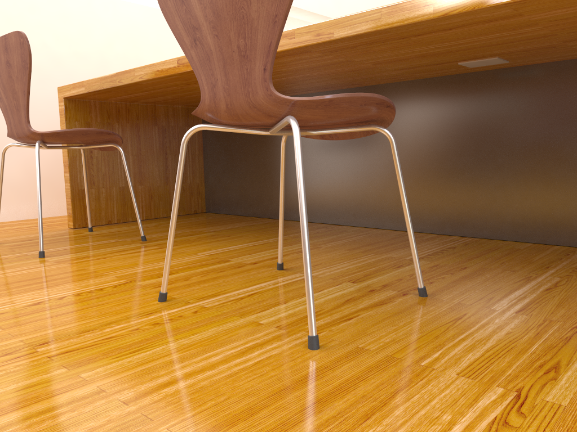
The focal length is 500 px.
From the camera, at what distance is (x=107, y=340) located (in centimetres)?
82

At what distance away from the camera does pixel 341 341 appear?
2.61 ft

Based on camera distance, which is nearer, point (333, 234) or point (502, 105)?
point (502, 105)

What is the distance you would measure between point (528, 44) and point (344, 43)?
1.55 ft

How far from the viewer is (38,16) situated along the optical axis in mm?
2547

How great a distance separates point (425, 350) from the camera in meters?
0.75

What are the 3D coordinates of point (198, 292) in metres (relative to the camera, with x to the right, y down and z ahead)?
(-0.20, 0.17, 1.10)

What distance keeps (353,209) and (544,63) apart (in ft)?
2.80

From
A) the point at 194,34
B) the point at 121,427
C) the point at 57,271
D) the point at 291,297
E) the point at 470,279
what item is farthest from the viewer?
the point at 57,271

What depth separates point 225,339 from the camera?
82 centimetres

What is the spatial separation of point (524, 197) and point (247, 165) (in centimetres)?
129

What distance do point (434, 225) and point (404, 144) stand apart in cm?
32

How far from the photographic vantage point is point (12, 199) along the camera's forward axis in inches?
98.9

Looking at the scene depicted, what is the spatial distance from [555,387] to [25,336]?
2.68 feet

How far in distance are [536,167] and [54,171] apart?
7.54 ft

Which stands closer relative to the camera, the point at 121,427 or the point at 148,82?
the point at 121,427

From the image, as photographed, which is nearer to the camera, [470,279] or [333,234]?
[470,279]

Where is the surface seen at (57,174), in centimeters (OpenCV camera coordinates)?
(-124, -22, 267)

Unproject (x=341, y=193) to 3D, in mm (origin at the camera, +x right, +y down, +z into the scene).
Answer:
(219, -93, 2078)

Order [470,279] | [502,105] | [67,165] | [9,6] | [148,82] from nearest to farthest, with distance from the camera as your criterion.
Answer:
[470,279]
[502,105]
[148,82]
[67,165]
[9,6]

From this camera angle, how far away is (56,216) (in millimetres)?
2681

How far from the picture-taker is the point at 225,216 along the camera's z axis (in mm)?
2511

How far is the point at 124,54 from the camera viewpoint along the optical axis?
291 centimetres
